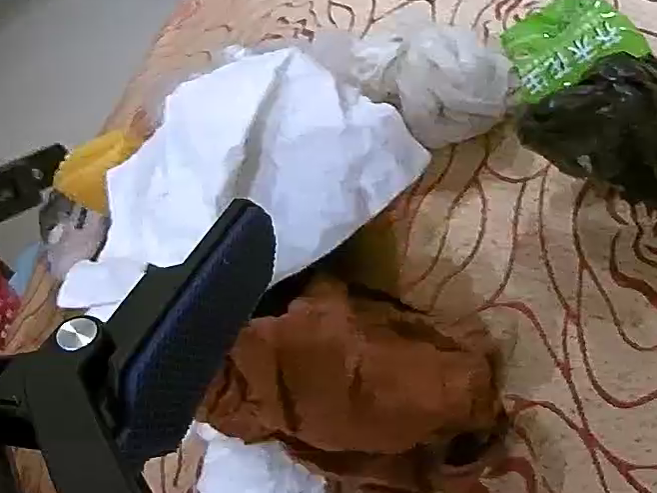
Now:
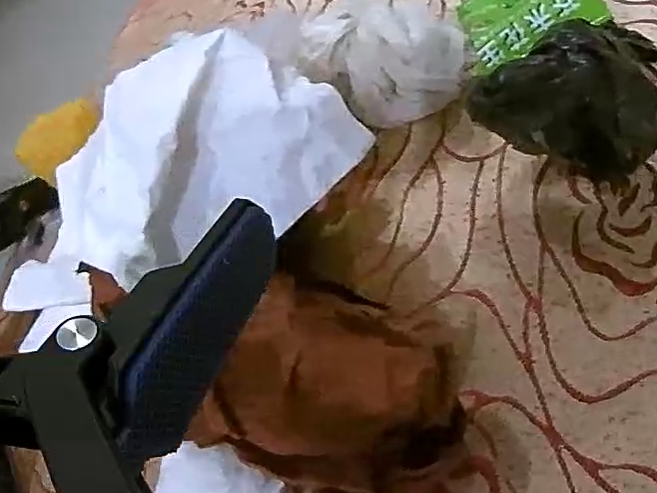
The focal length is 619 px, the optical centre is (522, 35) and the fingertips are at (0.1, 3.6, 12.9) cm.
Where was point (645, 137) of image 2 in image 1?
out of view
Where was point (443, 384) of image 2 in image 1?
[492, 388]
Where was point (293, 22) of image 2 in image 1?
[343, 43]
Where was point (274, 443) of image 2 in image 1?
[325, 440]
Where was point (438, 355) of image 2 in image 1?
[489, 361]
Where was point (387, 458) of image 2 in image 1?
[430, 456]
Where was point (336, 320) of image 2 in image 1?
[389, 326]
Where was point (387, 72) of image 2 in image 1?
[437, 95]
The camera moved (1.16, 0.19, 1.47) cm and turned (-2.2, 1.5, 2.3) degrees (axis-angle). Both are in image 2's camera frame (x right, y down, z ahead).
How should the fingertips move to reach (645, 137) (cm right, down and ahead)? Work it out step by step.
Match in image 1: out of view, so can't triangulate
Depth ≈ 18.0 cm
Right of the camera = (x − centre x) × depth / focal length = (645 − 522) × 18.0 / 619 = 3.6 cm
Down from the camera = (y − centre y) × depth / focal length = (137 − 35) × 18.0 / 619 = 3.0 cm
Offset = (right, down, depth) − fingertips = (3.6, 3.0, 18.0) − (0.1, 3.6, 12.9) = (3.5, -0.6, 5.1) cm
Is that point where the fingertips would close? no
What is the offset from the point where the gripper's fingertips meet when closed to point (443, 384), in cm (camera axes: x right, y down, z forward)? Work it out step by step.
Match in image 1: (492, 388)
Lens distortion: too large to triangulate
Depth ≈ 13.8 cm
Right of the camera ≈ -2.0 cm
Down from the camera ≈ 8.8 cm
Offset = (right, down, depth) − fingertips = (-2.0, 8.8, 13.8) − (0.1, 3.6, 12.9) = (-2.1, 5.2, 0.9) cm
Is that point where the fingertips would close? no
